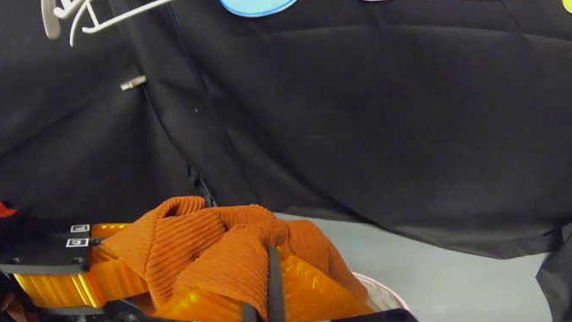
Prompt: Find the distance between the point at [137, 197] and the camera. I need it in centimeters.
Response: ~116.9 centimeters.

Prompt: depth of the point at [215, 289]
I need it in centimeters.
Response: ~9.6 centimeters.

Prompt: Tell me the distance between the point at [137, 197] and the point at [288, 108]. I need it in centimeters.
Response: ~91.1 centimeters.

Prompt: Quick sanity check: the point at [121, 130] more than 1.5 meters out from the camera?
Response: No.

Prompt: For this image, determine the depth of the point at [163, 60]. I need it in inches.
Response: ~33.2 inches.

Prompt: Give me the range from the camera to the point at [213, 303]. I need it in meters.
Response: ~0.089 meters.

